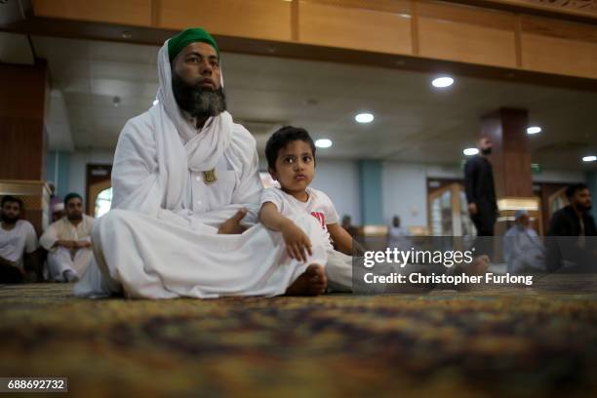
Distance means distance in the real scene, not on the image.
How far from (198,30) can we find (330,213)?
111cm

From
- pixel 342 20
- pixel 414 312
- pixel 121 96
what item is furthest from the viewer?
pixel 121 96

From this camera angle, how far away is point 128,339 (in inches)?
39.7

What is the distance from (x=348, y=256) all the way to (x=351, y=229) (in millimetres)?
10080

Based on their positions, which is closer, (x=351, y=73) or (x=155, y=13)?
(x=155, y=13)

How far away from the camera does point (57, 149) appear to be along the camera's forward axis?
11.6 m

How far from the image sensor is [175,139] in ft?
7.47

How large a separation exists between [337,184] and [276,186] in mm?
10859

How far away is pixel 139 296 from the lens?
5.98 feet

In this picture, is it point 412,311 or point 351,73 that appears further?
point 351,73

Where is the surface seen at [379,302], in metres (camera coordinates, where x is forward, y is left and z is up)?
(1.73, -0.28, -0.36)

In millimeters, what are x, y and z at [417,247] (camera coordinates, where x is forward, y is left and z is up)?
(2238, -537, -217)

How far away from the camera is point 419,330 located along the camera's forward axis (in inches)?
43.4

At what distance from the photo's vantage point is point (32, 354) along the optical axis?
88 centimetres

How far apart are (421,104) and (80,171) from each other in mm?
8147

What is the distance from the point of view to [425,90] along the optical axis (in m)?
7.50

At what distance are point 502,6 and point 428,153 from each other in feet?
22.0

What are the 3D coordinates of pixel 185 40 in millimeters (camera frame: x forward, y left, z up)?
(2432, 550, 774)

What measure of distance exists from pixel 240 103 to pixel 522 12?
14.2 feet

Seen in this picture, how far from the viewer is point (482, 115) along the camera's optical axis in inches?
352

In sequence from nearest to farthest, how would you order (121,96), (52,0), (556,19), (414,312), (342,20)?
1. (414,312)
2. (52,0)
3. (342,20)
4. (556,19)
5. (121,96)

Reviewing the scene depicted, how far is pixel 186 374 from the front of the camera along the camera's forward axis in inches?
29.8

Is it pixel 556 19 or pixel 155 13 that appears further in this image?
pixel 556 19
